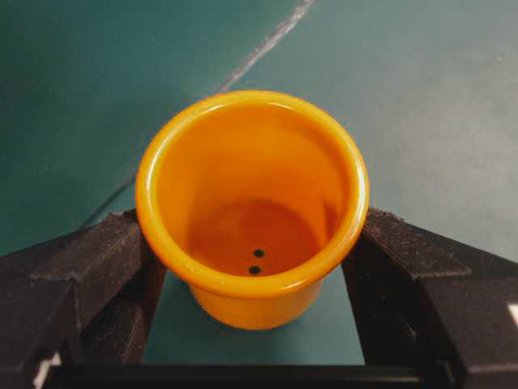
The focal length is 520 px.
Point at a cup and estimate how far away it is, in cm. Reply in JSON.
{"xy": [252, 181], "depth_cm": 15.7}
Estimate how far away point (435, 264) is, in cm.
9.1
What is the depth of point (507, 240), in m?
0.174
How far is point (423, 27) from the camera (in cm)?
22.4
